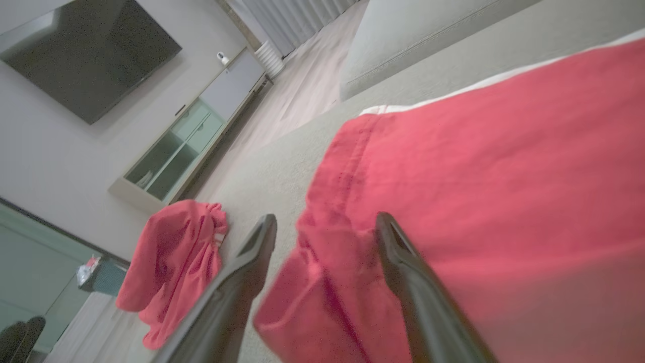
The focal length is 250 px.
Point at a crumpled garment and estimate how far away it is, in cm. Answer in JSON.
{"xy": [172, 252], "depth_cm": 26.7}
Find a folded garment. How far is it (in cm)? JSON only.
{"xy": [478, 176], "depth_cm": 9.5}
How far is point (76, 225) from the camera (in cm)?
167.0
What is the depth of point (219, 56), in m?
2.808
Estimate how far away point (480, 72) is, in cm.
20.4
